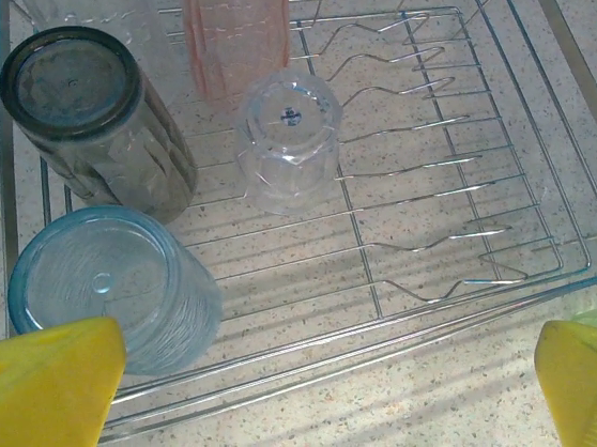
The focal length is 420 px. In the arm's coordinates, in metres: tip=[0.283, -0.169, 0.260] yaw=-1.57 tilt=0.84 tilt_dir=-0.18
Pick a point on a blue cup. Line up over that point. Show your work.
Blue cup: at (113, 288)
Spot straight below the gripper: (265, 342)
Error right in the image ≈ -0.072 m
Error up in the image ≈ 0.020 m
Image right, in the arm's axes = (cos(yaw), sin(yaw)) = (cos(-1.57), sin(-1.57)) = (0.001, -1.000)
Image up, in the arm's axes = (-sin(yaw), cos(yaw)) = (1.000, 0.001)
Move = error right × image right + error up × image up = -0.072 × (0.001, -1.000) + 0.020 × (1.000, 0.001) = (0.020, 0.072) m
Target = tip + move = (0.283, -0.169) + (0.020, 0.072) = (0.303, -0.097) m
Length of the move = √(0.020² + 0.072²) = 0.075 m
Lined up before the move (within 0.02 m)? 0.075 ≥ 0.02, so no
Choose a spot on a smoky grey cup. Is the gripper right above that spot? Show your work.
Smoky grey cup: at (88, 116)
Spot straight below the gripper: (265, 342)
Error right in the image ≈ -0.096 m
Error up in the image ≈ 0.096 m
Image right, in the arm's axes = (cos(yaw), sin(yaw)) = (cos(-1.57), sin(-1.57)) = (0.001, -1.000)
Image up, in the arm's axes = (-sin(yaw), cos(yaw)) = (1.000, 0.001)
Move = error right × image right + error up × image up = -0.096 × (0.001, -1.000) + 0.096 × (1.000, 0.001) = (0.096, 0.096) m
Target = tip + move = (0.283, -0.169) + (0.096, 0.096) = (0.379, -0.073) m
Length of the move = √(0.096² + 0.096²) = 0.136 m
Lined up (within 0.02 m)? 0.136 ≥ 0.02, so no
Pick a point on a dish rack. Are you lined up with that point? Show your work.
Dish rack: at (579, 202)
Spot straight below the gripper: (265, 342)
Error right in the image ≈ 0.301 m
Error up in the image ≈ 0.134 m
Image right, in the arm's axes = (cos(yaw), sin(yaw)) = (cos(-1.57), sin(-1.57)) = (0.001, -1.000)
Image up, in the arm's axes = (-sin(yaw), cos(yaw)) = (1.000, 0.001)
Move = error right × image right + error up × image up = 0.301 × (0.001, -1.000) + 0.134 × (1.000, 0.001) = (0.134, -0.301) m
Target = tip + move = (0.283, -0.169) + (0.134, -0.301) = (0.417, -0.470) m
Length of the move = √(0.134² + (-0.301)²) = 0.329 m
Lined up (within 0.02 m)? 0.329 ≥ 0.02, so no
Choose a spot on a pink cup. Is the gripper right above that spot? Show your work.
Pink cup: at (233, 14)
Spot straight below the gripper: (265, 342)
Error right in the image ≈ -0.038 m
Error up in the image ≈ 0.181 m
Image right, in the arm's axes = (cos(yaw), sin(yaw)) = (cos(-1.57), sin(-1.57)) = (0.001, -1.000)
Image up, in the arm's axes = (-sin(yaw), cos(yaw)) = (1.000, 0.001)
Move = error right × image right + error up × image up = -0.038 × (0.001, -1.000) + 0.181 × (1.000, 0.001) = (0.181, 0.038) m
Target = tip + move = (0.283, -0.169) + (0.181, 0.038) = (0.464, -0.131) m
Length of the move = √(0.181² + 0.038²) = 0.185 m
Lined up (within 0.02 m)? 0.185 ≥ 0.02, so no
